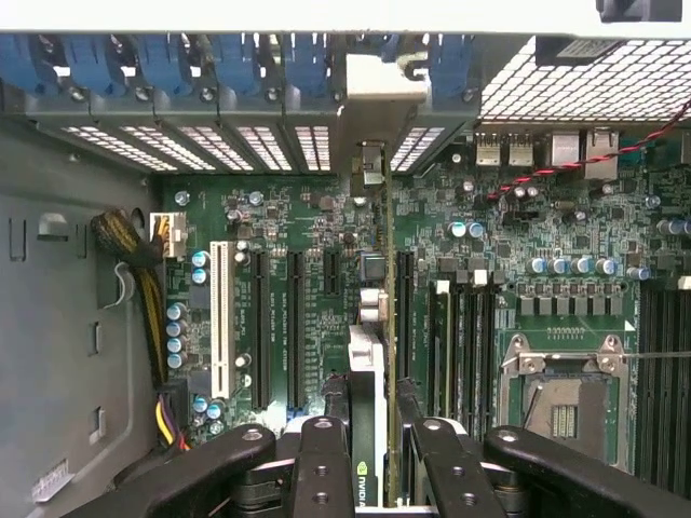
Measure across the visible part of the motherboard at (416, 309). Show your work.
Physical span ≈ 29.1 cm
Edge pixels: (168, 312), (676, 307)
Apparent span = sqrt((676 - 168)^2 + (312 - 307)^2) = 508 px
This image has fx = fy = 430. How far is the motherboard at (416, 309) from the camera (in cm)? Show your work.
Distance from the camera = focal length * physical span / apparent span = 430 * 29.1 / 508 = 24.6 cm
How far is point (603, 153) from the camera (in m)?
0.21
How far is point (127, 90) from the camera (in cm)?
13.0
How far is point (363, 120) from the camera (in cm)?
13.9
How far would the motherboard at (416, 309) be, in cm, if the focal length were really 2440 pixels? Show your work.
Distance from the camera = focal length * physical span / apparent span = 2440 * 29.1 / 508 = 139.8 cm
